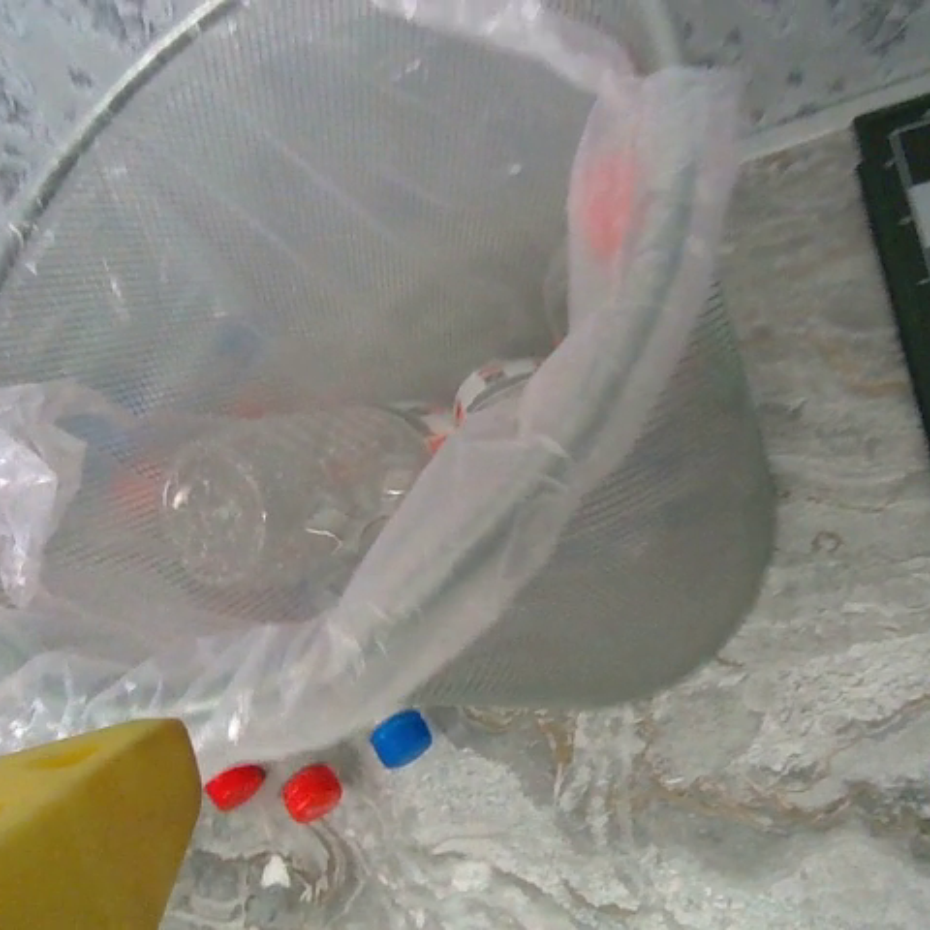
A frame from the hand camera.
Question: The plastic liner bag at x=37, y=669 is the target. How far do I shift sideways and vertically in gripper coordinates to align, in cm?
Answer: To center the plastic liner bag at x=37, y=669 on the tool axis, the gripper moves 12.4 cm left and 4.6 cm down.

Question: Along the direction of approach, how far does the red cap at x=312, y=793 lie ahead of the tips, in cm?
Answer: Something like 22.8 cm.

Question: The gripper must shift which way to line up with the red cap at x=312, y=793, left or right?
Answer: I'd say left.

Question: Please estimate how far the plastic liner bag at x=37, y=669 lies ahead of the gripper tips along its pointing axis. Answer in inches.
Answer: 2.7 in.

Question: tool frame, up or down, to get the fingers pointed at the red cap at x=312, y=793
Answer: In the gripper's frame, the vertical direction toward the red cap at x=312, y=793 is down.

